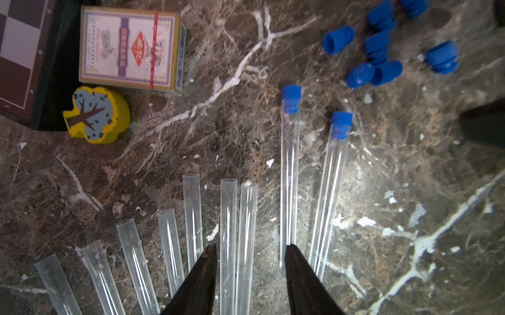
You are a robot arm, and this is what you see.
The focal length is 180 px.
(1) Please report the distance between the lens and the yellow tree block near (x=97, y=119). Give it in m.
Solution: 0.162 meters
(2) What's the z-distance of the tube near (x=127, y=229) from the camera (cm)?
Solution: 17.3 centimeters
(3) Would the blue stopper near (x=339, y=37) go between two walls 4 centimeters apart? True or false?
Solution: true
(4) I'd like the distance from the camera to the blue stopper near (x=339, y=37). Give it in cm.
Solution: 13.8 centimeters
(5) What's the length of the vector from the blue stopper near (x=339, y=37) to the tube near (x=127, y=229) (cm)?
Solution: 24.7 centimeters
